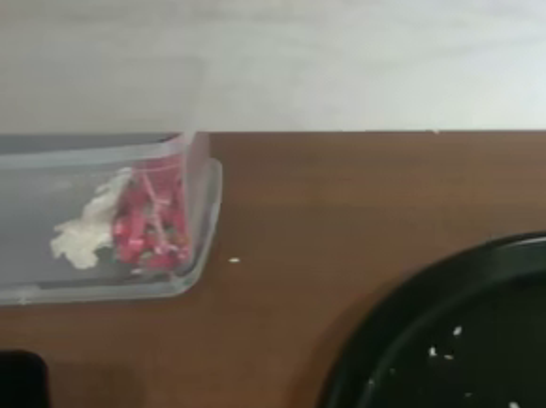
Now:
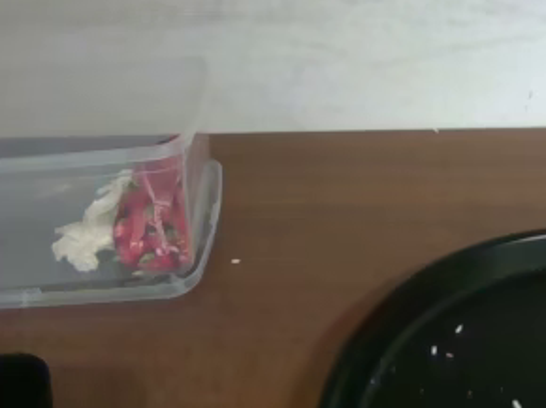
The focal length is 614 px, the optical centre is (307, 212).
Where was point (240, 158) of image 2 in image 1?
[239, 157]
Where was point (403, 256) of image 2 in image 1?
[403, 257]
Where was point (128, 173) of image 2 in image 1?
[128, 171]
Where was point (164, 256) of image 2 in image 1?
[163, 255]
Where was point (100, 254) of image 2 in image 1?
[99, 252]
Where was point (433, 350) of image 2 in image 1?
[432, 352]
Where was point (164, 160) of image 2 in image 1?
[165, 159]
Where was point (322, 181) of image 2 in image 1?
[322, 181]
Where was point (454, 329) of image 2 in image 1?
[453, 331]
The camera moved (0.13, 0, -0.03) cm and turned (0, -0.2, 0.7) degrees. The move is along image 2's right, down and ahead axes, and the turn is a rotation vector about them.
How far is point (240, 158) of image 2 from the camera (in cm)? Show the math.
Match in image 1: (239, 157)
Lens distortion: small
Without the rotation = (239, 157) rotated by (0, 0.2, -0.7) degrees = (241, 158)
Parallax in x = 241 - 240 = 1 px, too small to triangulate
Depth by eye ≈ 58.1 cm
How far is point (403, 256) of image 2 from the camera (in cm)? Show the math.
Match in image 1: (403, 257)
Lens distortion: small
Without the rotation = (403, 257) rotated by (0, 0.2, -0.7) degrees = (406, 256)
Parallax in x = 406 - 403 = 3 px, too small to triangulate
Depth by eye ≈ 42.9 cm
